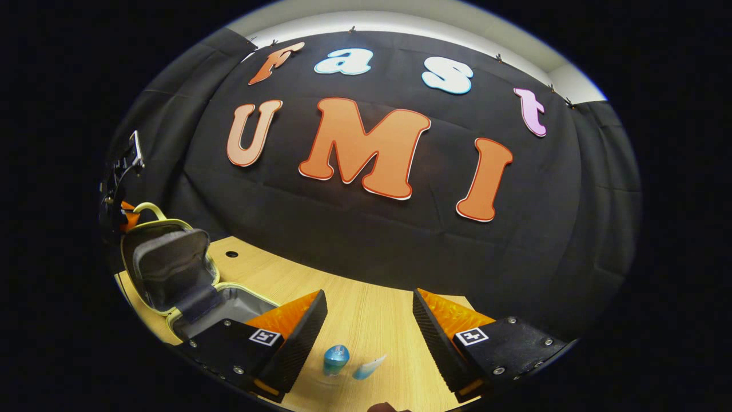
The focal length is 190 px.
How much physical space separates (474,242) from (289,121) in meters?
0.77

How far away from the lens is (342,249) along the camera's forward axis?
0.60 metres

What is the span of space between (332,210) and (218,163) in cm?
58.6

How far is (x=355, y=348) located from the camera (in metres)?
0.32

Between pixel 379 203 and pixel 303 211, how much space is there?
24.7cm

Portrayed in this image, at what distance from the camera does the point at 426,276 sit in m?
0.59

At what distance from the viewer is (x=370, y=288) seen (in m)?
0.61

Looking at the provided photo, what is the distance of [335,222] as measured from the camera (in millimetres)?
570

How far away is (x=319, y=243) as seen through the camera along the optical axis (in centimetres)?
60.2

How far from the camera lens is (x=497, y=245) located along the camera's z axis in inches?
20.56

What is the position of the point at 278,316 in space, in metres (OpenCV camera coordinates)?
(-0.059, 0.077, 0.090)

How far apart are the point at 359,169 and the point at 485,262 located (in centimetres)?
55.8

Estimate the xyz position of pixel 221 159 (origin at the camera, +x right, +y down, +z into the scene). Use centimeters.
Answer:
(-63.2, -24.6, 56.4)

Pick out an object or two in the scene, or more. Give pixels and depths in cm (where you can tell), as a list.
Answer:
- pale blue tube (369, 367)
- small blue bottle (335, 357)
- table (366, 320): 43.6 cm
- suitcase (171, 274)

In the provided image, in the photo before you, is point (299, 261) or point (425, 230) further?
point (299, 261)

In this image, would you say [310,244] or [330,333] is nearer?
[330,333]

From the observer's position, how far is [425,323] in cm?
9.9

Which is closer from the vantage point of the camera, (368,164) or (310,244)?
(368,164)
